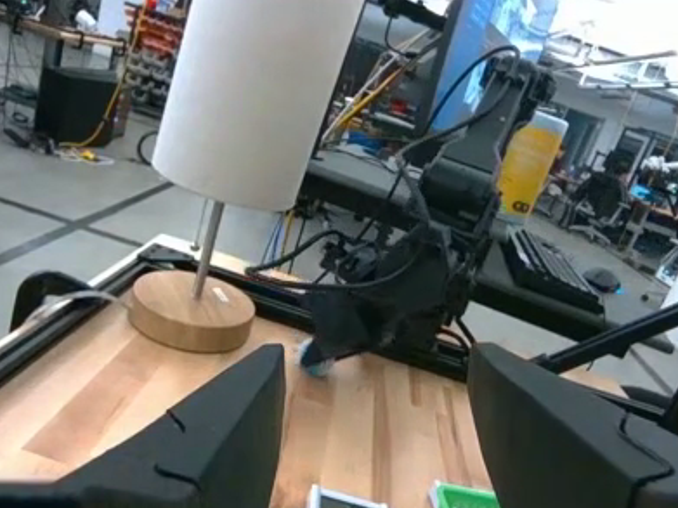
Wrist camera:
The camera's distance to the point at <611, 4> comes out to 446 cm.
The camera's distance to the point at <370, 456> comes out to 51 cm.
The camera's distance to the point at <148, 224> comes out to 308 cm.
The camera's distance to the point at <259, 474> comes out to 8 cm.
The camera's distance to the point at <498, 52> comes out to 63 cm.
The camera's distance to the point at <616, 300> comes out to 108 cm.
